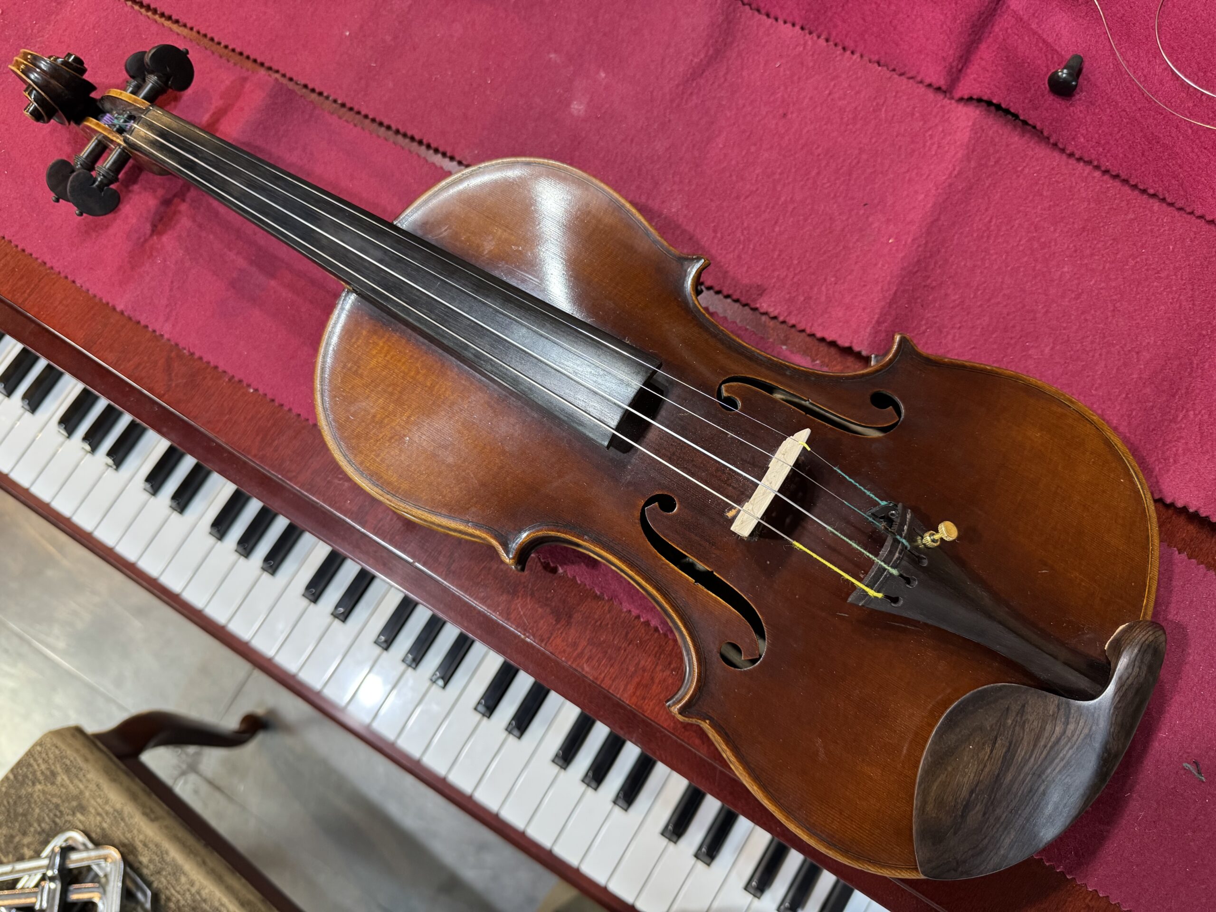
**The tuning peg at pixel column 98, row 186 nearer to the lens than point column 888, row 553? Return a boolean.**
False

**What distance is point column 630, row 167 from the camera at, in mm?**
Somewhere near 512 millimeters.

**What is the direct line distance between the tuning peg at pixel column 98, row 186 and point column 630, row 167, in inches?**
Around 10.8 inches.

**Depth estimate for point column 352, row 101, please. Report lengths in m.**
Estimated at 0.524 meters.

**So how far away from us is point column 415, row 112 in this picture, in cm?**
It's about 52.1 centimeters away.

